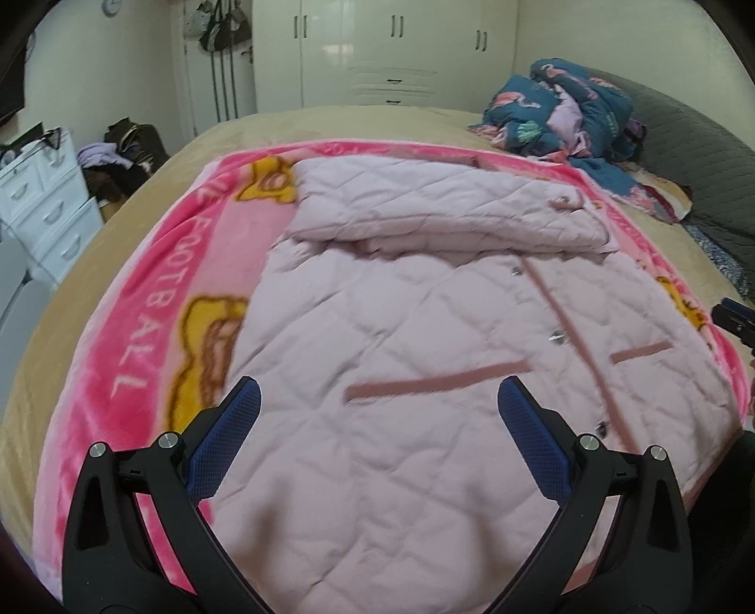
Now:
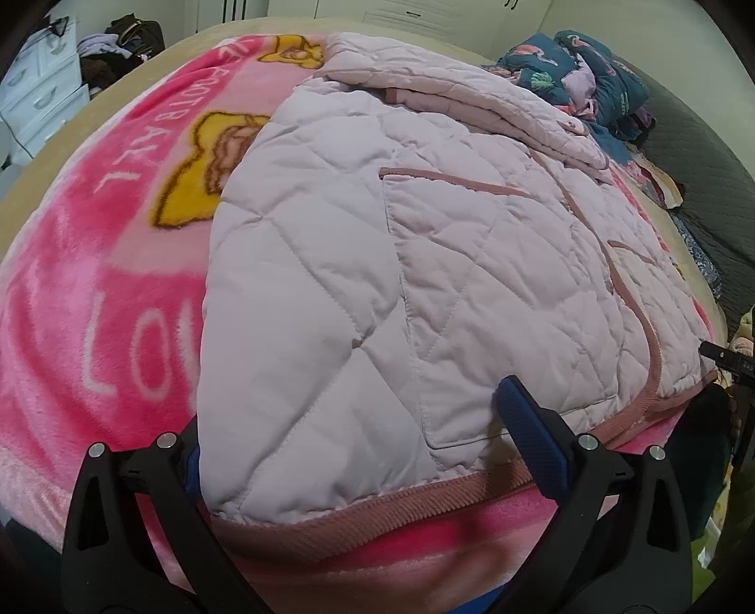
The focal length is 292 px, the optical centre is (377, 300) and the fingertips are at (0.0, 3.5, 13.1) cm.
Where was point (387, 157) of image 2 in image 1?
[353, 367]
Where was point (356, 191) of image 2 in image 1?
[320, 436]
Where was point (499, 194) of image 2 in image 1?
[470, 385]
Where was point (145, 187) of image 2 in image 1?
[153, 398]
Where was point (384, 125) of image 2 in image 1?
[353, 308]
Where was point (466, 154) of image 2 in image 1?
[441, 320]
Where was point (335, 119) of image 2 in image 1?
[300, 321]
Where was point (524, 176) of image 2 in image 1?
[510, 321]
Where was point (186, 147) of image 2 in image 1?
[178, 352]
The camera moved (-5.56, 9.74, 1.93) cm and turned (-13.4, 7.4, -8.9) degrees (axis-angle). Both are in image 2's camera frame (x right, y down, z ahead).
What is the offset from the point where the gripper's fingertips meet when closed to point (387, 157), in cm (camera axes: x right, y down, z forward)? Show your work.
In image 1: (353, 367)
Lens distortion: too large to triangulate
Depth by eye ≈ 18.9 cm
Right of the camera ≈ 0.7 cm
Down from the camera ≈ -10.1 cm
Offset = (right, down, depth) - fingertips = (0.7, -10.1, 18.9) - (0.0, 3.5, 13.1) = (0.7, -13.6, 5.8) cm
If I closed now, would that point be between the fingertips? no
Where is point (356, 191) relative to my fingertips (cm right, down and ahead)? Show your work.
In image 1: (320, 436)
Lens distortion: too large to triangulate
Depth by eye ≈ 15.4 cm
Right of the camera ≈ -1.1 cm
Down from the camera ≈ -6.0 cm
Offset = (right, down, depth) - fingertips = (-1.1, -6.0, 15.4) - (0.0, 3.5, 13.1) = (-1.1, -9.5, 2.3) cm
If I closed now, would that point be between the fingertips? no
